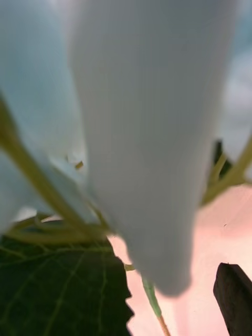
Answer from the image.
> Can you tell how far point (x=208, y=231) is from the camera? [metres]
about 0.127 metres
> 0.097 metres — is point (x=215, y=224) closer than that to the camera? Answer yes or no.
no
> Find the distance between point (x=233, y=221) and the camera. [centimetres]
about 12.5 centimetres
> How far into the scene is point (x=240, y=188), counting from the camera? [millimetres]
about 125 millimetres
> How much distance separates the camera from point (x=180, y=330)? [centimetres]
about 14.5 centimetres
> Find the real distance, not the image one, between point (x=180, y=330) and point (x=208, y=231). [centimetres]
about 8.0 centimetres
